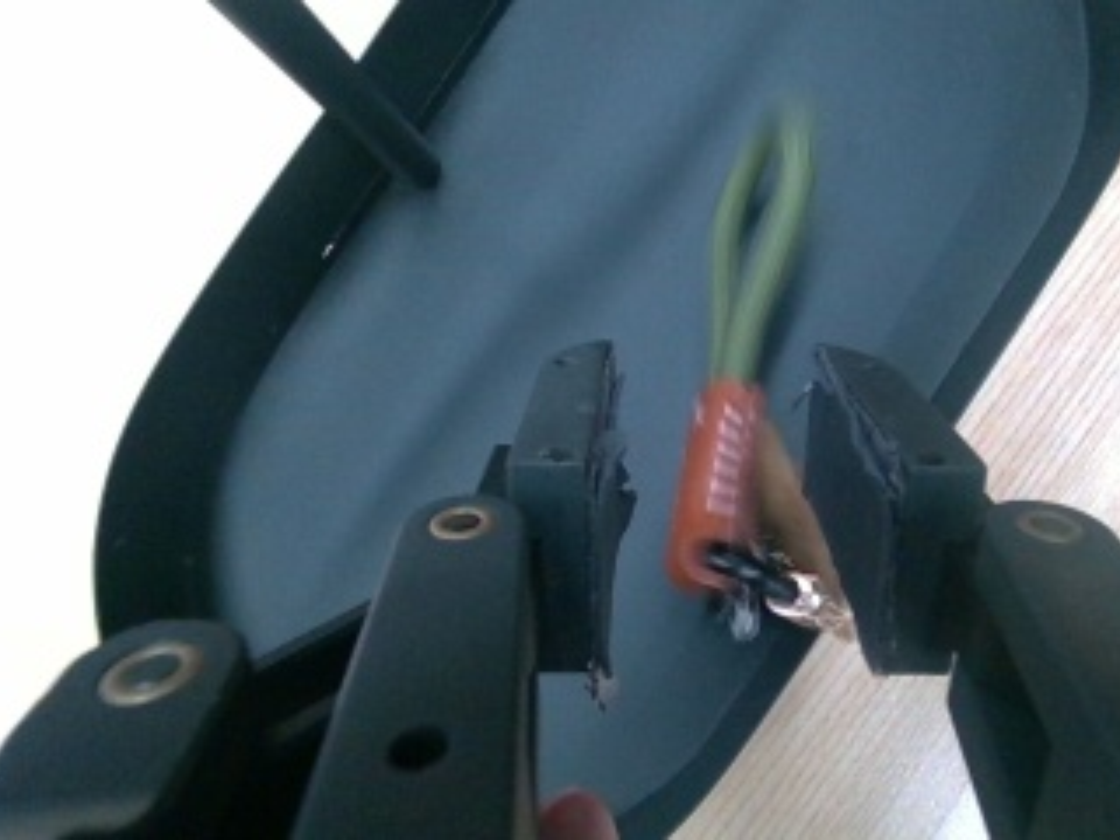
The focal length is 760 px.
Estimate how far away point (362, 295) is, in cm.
19.8
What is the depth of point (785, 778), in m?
0.18
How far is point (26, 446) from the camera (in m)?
0.20
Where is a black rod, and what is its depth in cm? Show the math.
Position in the image: (334, 89)
Edge pixels: (313, 101), (352, 60)
Span in pixels = √((352 - 313)² + (101 - 60)²) = 57 px
True span ≈ 1.2 cm
Distance from the camera = focal length · true span / span in pixels = 760 · 1.2 / 57 = 16.0 cm
